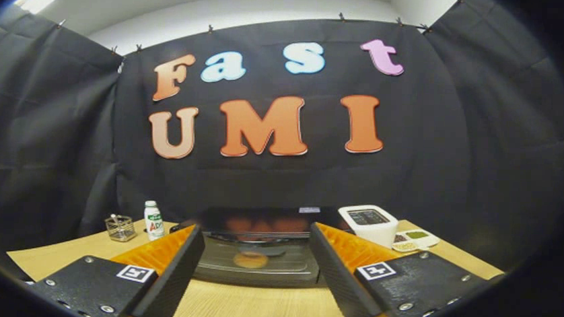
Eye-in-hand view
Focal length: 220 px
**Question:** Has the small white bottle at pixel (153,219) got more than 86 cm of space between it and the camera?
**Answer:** nope

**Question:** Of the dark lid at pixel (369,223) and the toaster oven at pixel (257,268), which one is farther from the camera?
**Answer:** the dark lid

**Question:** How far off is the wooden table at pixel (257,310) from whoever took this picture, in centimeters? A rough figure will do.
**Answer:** around 32 cm

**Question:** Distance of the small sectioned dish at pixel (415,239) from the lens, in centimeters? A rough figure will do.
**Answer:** around 60 cm

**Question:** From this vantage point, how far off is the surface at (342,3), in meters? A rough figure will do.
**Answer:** around 1.41 m

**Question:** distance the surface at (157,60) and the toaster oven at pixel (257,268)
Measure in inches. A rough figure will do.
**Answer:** around 52 in

